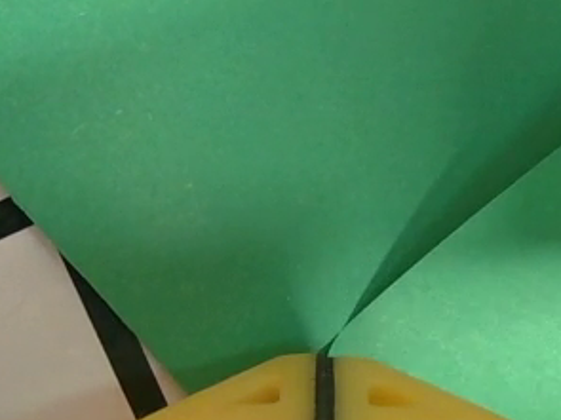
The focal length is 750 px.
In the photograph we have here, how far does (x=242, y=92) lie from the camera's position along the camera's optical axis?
3.76 inches

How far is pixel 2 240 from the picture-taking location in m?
0.085

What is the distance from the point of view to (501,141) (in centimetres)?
10.9

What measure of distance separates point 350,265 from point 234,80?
28 millimetres

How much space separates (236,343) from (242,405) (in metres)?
0.015

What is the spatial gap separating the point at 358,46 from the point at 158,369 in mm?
49

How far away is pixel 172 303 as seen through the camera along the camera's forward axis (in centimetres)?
9.2

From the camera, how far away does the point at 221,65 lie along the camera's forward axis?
0.094 metres

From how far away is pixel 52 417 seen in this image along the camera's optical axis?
0.088m

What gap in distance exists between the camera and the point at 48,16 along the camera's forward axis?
86 mm

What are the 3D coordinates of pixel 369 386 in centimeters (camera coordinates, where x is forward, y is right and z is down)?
(8.4, 1.0, 1.9)

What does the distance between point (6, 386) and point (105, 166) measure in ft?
0.086

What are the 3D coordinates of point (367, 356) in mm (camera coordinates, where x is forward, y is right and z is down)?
(100, 11, 19)

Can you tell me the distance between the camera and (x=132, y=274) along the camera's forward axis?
0.297 ft

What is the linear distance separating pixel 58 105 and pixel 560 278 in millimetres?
73

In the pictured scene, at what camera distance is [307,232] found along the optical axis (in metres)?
0.098

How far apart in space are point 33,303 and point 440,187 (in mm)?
55

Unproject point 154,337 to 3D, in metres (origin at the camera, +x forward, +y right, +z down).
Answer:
(0.092, -0.015, 0.015)
